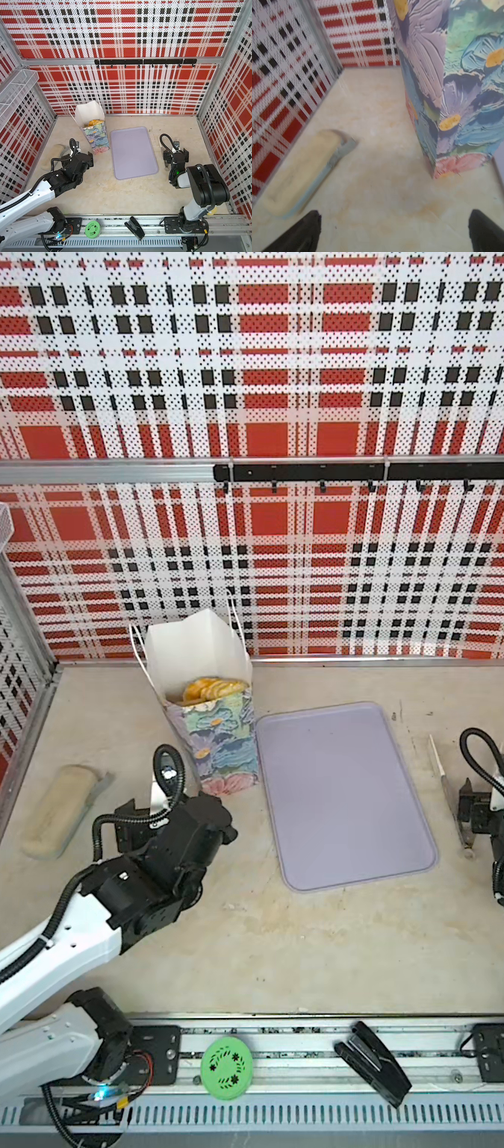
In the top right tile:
Query: Given the wrist camera frame, should the end effector be moved up or down to point directly at the paper bag at (479, 80)?
Result: Up.
Query: What's the remaining forward stroke to the paper bag at (479, 80) in m?
Result: Approx. 0.083 m.
Query: From the wrist camera view, is the paper bag at (479, 80) on the gripper's left side? (yes/no)
Result: No.
